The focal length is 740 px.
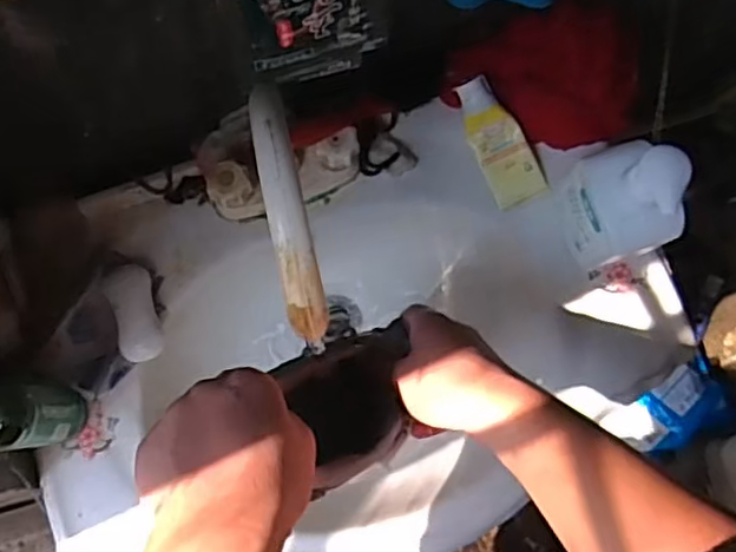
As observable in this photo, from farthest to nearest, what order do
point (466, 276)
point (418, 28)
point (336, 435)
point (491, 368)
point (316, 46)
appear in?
point (466, 276)
point (418, 28)
point (336, 435)
point (491, 368)
point (316, 46)

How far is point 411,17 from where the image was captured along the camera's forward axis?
0.64m

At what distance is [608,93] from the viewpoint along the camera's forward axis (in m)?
0.66

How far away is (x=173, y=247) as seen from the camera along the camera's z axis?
677mm

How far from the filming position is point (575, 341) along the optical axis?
67.5cm

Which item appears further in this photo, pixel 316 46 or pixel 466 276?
pixel 466 276

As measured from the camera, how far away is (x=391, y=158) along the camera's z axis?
67.5 cm

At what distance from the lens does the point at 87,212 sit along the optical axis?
26.55 inches

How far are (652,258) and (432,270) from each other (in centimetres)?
20.3

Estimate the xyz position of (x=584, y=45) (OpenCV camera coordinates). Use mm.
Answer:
(184, -199, 642)

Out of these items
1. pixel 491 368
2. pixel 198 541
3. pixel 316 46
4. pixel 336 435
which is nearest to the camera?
pixel 198 541

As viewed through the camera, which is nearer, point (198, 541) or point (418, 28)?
point (198, 541)

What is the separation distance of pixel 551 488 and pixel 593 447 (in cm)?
3.6

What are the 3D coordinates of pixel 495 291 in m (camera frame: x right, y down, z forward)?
(0.119, 0.014, 0.719)

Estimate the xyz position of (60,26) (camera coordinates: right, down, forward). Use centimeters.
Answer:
(-20.3, -16.5, 46.7)

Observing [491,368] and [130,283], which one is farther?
[130,283]

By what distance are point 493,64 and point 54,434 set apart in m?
0.49

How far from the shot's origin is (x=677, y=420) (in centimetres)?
124.8

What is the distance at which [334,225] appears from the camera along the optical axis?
2.502 ft

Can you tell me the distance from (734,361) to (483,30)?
92.5 cm

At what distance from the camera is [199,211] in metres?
0.68

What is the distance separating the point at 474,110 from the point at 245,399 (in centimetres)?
36.5

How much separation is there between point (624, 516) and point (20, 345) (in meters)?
0.51
